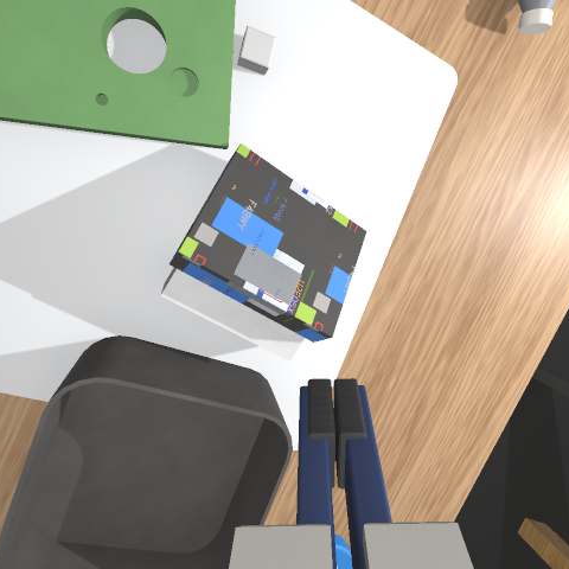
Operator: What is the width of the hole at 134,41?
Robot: 48 millimetres.
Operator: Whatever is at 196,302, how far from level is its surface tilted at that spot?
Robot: 0°.
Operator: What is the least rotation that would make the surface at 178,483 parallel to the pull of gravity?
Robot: 90°.
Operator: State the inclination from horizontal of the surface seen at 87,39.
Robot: 0°.
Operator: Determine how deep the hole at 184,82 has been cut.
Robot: 5 millimetres.
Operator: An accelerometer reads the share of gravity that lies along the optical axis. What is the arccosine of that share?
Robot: 17°.
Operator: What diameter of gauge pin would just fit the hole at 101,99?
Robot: 9 millimetres.
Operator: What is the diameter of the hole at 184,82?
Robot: 23 millimetres.
